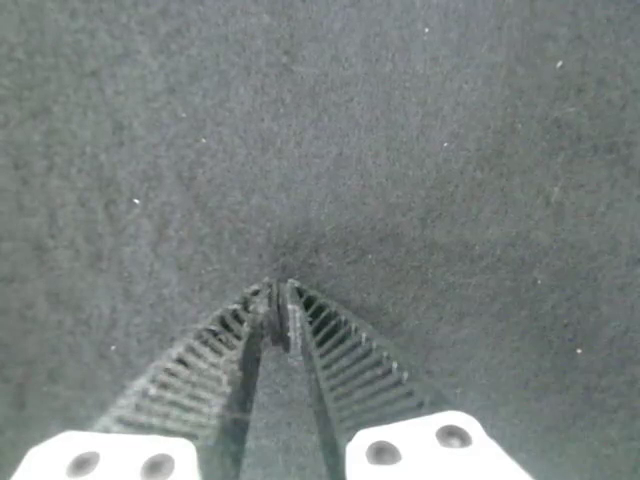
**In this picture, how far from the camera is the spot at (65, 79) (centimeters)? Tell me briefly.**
The distance between the lens and the spot at (65, 79) is 11.9 centimeters.

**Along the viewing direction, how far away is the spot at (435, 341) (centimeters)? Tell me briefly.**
Looking through the camera, the spot at (435, 341) is about 13.4 centimeters away.

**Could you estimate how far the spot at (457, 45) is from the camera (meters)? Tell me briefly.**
Relative to the camera, the spot at (457, 45) sits at a depth of 0.120 meters.

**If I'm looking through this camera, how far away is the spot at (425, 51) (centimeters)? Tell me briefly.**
The range from the camera to the spot at (425, 51) is 12.0 centimeters.

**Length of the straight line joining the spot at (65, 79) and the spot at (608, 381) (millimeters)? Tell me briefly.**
The distance of the spot at (65, 79) from the spot at (608, 381) is about 176 millimeters.

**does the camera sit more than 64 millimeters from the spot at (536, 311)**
Yes

